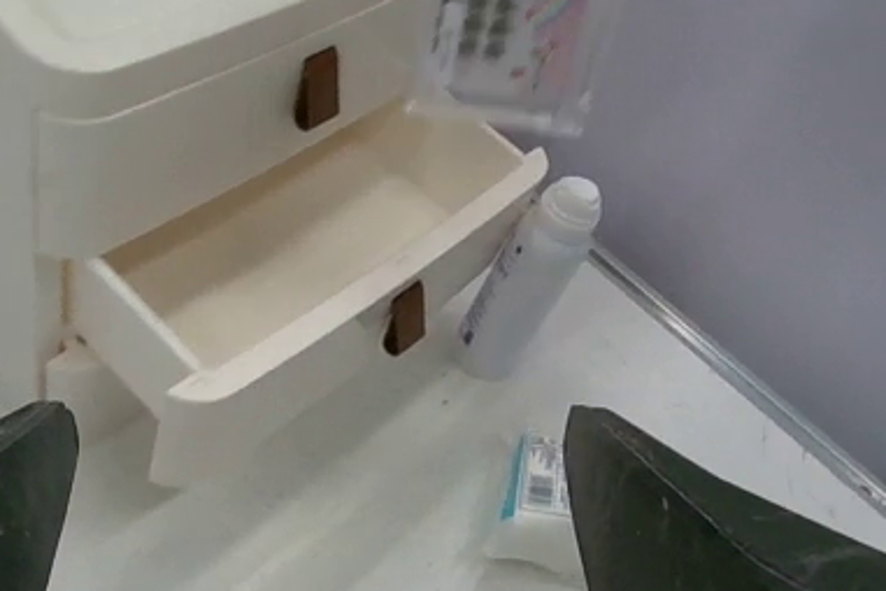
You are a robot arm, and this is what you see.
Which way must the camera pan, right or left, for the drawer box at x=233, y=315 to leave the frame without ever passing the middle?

Right.

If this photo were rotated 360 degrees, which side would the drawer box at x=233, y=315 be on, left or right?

Left.

